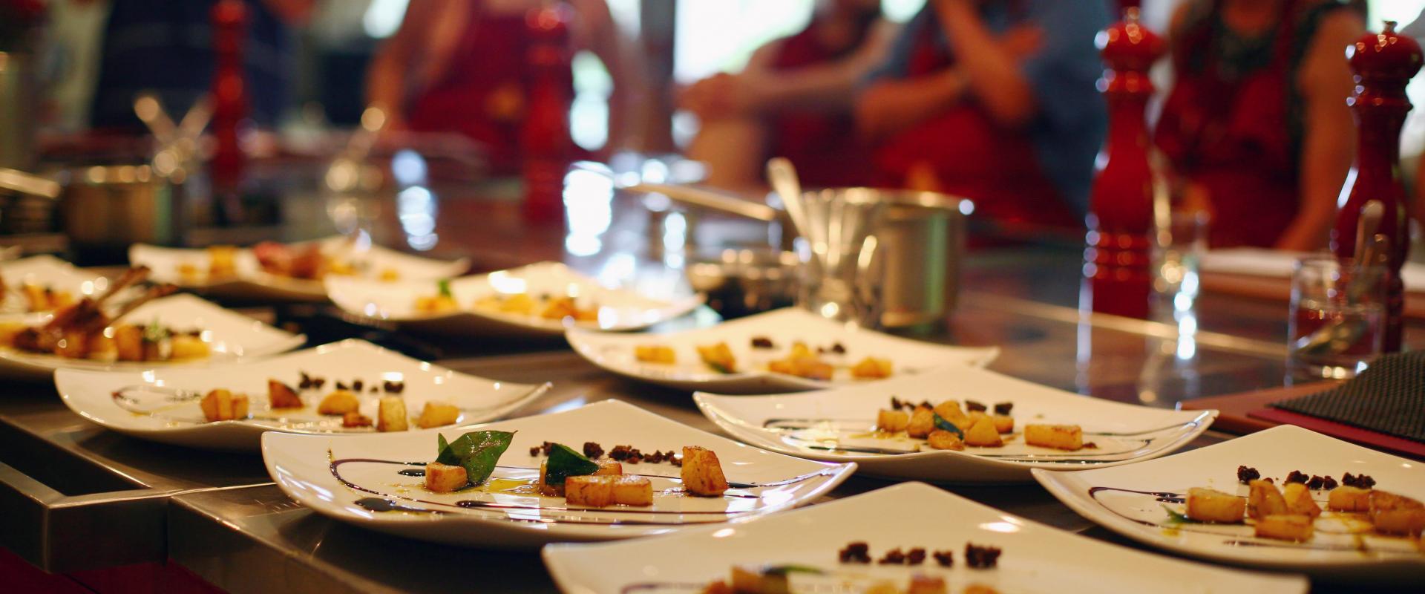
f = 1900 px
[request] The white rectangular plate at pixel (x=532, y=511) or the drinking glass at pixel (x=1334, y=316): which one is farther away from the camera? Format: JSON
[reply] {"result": "drinking glass"}
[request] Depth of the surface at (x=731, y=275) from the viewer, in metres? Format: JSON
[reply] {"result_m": 1.6}
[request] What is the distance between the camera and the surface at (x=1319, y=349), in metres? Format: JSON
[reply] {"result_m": 1.4}
